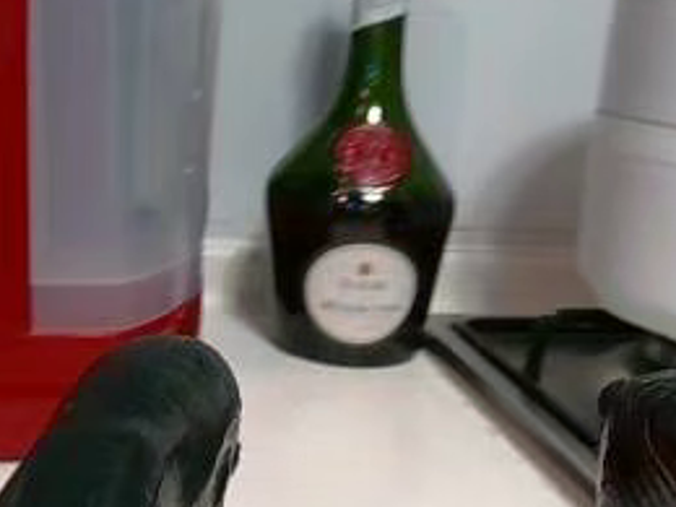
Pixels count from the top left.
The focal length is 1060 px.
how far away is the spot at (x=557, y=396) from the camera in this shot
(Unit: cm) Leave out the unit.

48.6

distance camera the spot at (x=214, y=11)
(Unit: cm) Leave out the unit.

43.1

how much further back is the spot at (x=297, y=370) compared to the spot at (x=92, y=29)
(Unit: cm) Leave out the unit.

15.4

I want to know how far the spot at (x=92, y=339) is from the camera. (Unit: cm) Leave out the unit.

39.7

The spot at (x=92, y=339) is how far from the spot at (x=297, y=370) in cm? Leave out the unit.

15.1

